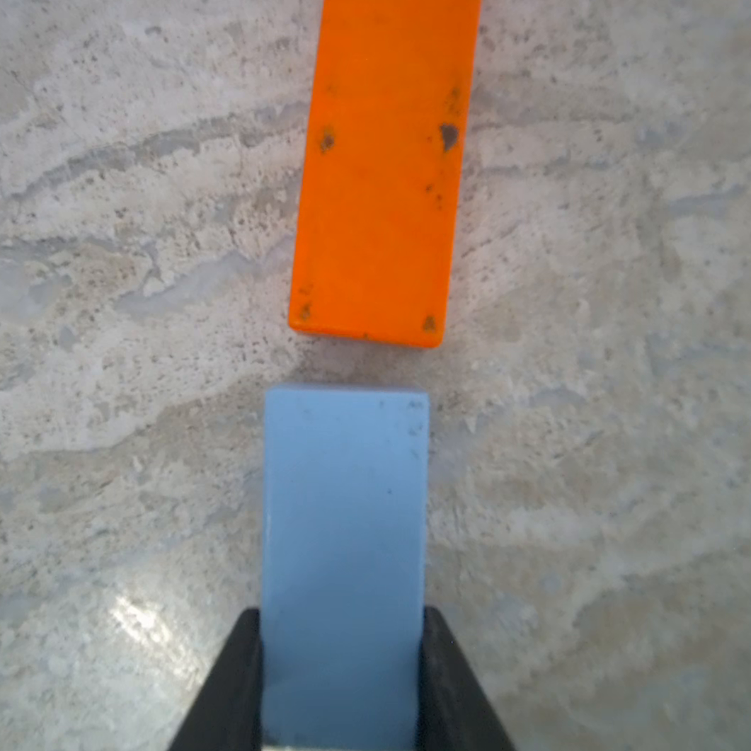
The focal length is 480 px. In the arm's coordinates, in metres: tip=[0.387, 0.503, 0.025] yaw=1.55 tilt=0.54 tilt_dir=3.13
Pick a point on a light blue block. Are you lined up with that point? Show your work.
Light blue block: pixel (346, 499)
Spot straight below the gripper: (348, 634)
Offset right in the picture ≈ 0.000 m
Offset up in the picture ≈ 0.027 m
Picture right, in the arm's axes = (cos(yaw), sin(yaw)) = (cos(1.55), sin(1.55)) = (0.021, 1.000)
Picture up, in the arm's axes = (-sin(yaw), cos(yaw)) = (-1.000, 0.021)
Move = offset right · picture right + offset up · picture up = 0.000 · (0.021, 1.000) + 0.027 · (-1.000, 0.021) = (-0.027, 0.001) m
New position = tip + move = (0.387, 0.503) + (-0.027, 0.001) = (0.360, 0.504) m
Distance to move = √((-0.027)² + 0.001²) = 0.027 m
Lined up (within 0.02 m)? 0.027 ≥ 0.02, so no
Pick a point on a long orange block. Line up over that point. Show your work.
Long orange block: pixel (386, 136)
Spot straight below the gripper: (348, 634)
Offset right in the picture ≈ 0.007 m
Offset up in the picture ≈ 0.088 m
Picture right, in the arm's axes = (cos(yaw), sin(yaw)) = (cos(1.55), sin(1.55)) = (0.021, 1.000)
Picture up, in the arm's axes = (-sin(yaw), cos(yaw)) = (-1.000, 0.021)
Move = offset right · picture right + offset up · picture up = 0.007 · (0.021, 1.000) + 0.088 · (-1.000, 0.021) = (-0.088, 0.009) m
New position = tip + move = (0.387, 0.503) + (-0.088, 0.009) = (0.299, 0.512) m
Distance to move = √((-0.088)² + 0.009²) = 0.088 m
Lined up before moving (within 0.02 m)? 0.088 ≥ 0.02, so no
